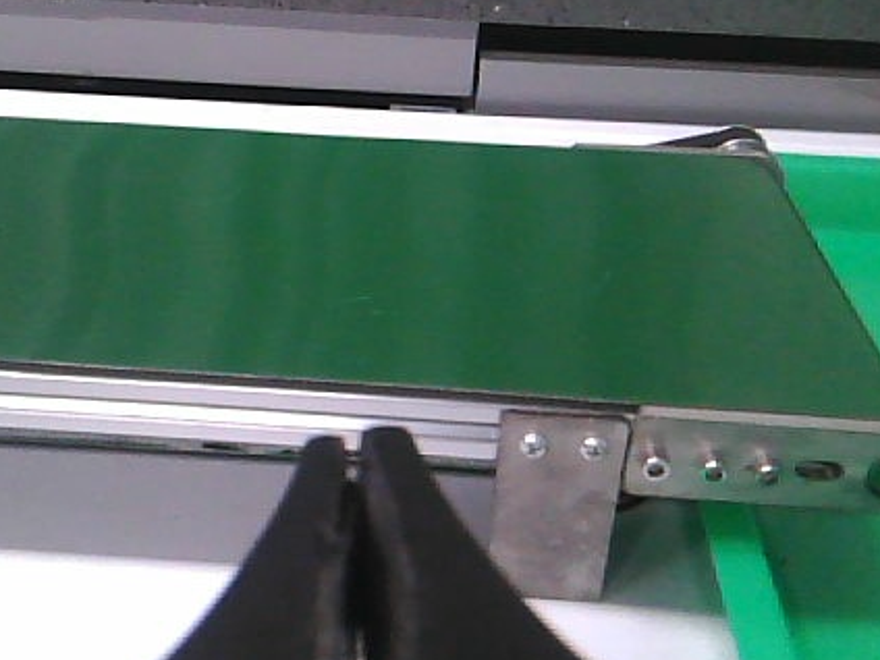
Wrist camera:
Is nudging the metal bracket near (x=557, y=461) to the left in the camera frame the way to close the gap between it and the gripper?
yes
If x were measured rightward from the left edge, which of the green tray near (x=876, y=623) and the image centre would have the higher x, the centre or the object?
the object
